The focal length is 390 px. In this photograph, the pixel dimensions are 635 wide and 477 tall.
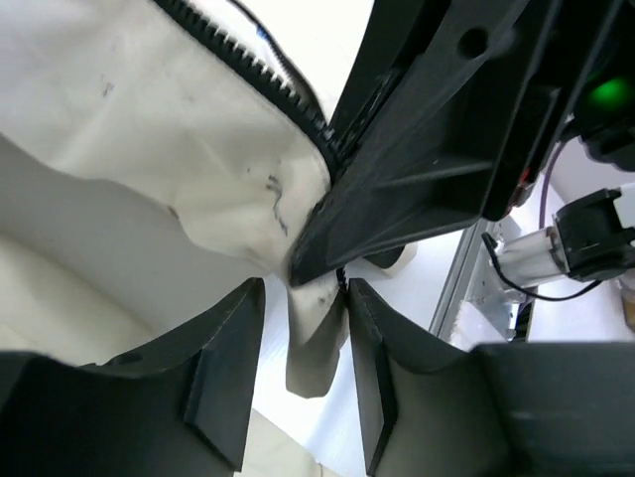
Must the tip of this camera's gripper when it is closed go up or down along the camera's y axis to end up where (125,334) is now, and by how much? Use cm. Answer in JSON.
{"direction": "down", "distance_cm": 3.8}

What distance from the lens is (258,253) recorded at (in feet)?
0.390

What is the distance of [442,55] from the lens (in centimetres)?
10.6

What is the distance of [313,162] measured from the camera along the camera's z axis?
4.40 inches

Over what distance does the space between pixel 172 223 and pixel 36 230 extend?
8.2cm

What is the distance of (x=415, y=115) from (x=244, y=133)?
0.048 metres

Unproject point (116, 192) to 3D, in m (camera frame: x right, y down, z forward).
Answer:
(-0.141, -0.036, 0.266)

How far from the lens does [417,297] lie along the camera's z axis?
41.4 centimetres

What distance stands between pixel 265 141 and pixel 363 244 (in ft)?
0.149

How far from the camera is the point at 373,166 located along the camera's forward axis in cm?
11.0

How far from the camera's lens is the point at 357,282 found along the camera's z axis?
135mm

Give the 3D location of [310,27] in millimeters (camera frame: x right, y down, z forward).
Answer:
(-12, -259, 461)

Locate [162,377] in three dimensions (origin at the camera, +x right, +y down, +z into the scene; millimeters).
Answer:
(-22, 19, 55)

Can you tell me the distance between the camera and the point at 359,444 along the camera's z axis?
0.312 meters

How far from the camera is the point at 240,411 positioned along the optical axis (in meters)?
0.105

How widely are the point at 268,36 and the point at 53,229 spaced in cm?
28.3

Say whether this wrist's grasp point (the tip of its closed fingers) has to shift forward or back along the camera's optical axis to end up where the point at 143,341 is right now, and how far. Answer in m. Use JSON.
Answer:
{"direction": "forward", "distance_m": 0.090}

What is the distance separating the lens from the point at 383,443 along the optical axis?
0.074m

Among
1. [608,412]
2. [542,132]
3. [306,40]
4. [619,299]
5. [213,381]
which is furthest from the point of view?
[619,299]

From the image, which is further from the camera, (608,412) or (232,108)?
(232,108)

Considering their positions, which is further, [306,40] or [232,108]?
[306,40]

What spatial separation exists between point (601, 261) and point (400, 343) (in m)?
0.420

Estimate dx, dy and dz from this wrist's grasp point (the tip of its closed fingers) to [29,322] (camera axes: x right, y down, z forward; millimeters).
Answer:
(-147, 25, 51)

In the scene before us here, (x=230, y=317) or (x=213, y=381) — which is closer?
(x=213, y=381)

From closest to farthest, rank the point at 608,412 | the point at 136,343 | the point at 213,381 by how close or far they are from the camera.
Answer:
the point at 608,412 → the point at 213,381 → the point at 136,343

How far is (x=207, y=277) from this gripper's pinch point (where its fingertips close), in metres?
0.155

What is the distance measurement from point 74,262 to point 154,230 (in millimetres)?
54
